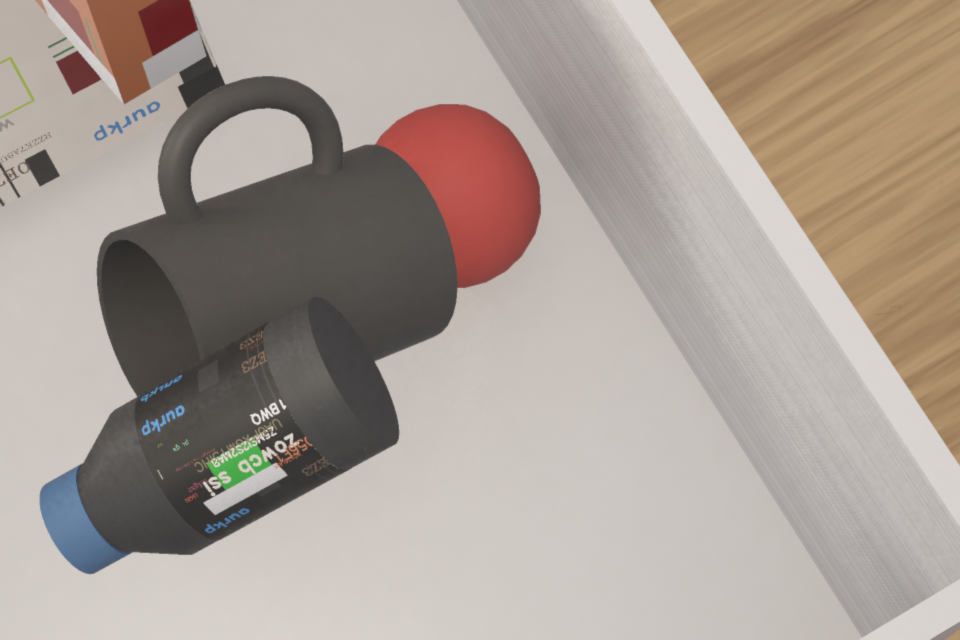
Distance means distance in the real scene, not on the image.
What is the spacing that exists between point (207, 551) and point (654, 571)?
15.3 cm

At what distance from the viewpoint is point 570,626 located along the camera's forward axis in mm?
704

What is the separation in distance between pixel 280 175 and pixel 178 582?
15.1cm

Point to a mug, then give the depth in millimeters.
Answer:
(275, 245), 626 millimeters

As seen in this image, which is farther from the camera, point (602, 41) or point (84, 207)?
point (84, 207)

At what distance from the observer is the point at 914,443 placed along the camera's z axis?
1.805ft

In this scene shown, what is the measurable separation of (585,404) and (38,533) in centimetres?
19.4

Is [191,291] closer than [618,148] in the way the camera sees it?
Yes

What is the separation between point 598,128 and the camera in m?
0.677

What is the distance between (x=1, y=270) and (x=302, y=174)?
0.149m

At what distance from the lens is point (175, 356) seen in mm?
669

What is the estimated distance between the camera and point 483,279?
0.708 metres

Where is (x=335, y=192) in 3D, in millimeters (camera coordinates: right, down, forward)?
(-45, -40, 645)

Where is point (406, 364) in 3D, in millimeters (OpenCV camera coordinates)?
(-26, 16, 731)

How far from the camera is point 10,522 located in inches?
28.16

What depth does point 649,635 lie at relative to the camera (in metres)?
0.702

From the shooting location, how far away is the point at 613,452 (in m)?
0.721

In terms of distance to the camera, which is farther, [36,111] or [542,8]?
[36,111]
